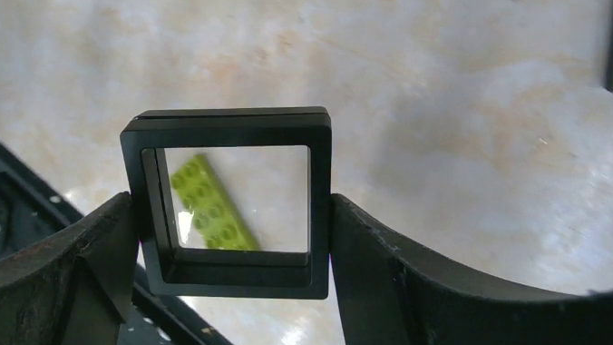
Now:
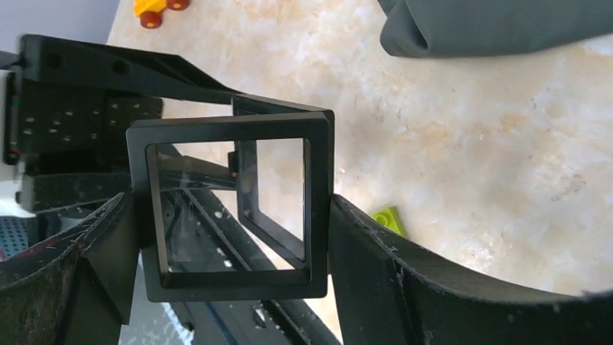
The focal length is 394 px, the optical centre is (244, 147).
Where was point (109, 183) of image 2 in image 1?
moved
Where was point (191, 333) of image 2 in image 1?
hidden
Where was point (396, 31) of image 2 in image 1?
out of view
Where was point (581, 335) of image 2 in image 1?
on the gripper
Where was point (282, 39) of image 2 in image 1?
out of view
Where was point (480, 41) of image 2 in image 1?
out of view
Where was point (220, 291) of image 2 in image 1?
moved
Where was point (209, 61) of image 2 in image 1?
[2, 28]
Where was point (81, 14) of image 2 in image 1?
out of view
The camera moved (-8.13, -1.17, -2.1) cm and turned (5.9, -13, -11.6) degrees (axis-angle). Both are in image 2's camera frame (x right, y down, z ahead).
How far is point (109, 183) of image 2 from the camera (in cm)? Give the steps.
In image 1: it moved, so can't triangulate
Depth: about 21.9 cm
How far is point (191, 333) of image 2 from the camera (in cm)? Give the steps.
In image 1: hidden, so can't triangulate
Depth: about 44.0 cm
